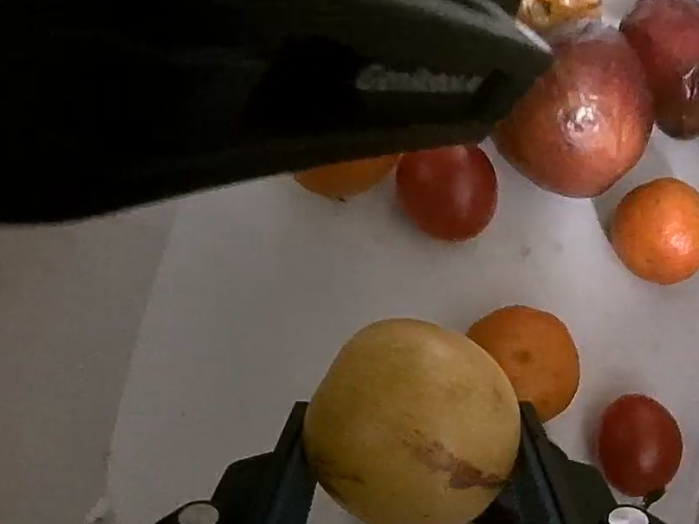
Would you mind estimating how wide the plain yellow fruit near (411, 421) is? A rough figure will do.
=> 4 cm.
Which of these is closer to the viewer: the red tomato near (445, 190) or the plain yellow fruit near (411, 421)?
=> The plain yellow fruit.
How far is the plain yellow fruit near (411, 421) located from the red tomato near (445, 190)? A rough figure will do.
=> 11 cm.
